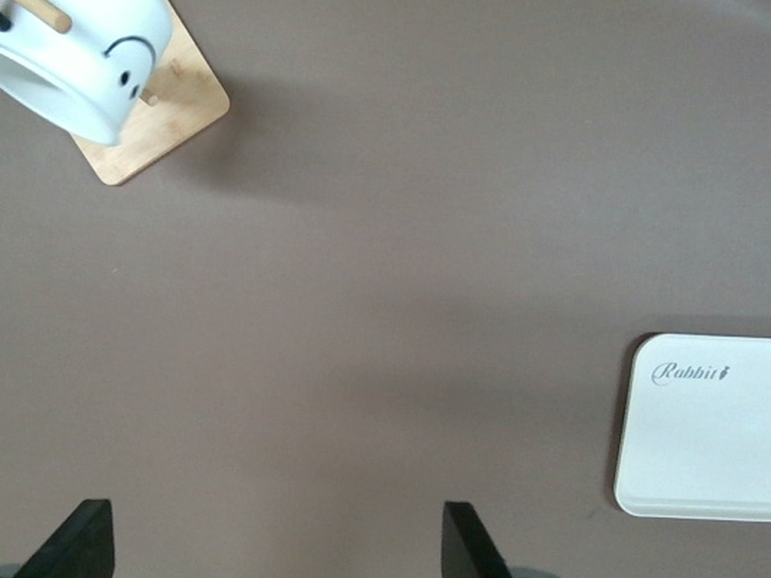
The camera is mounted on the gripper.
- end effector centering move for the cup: Left 115 millimetres, up 180 millimetres
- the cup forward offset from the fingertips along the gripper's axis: 154 millimetres
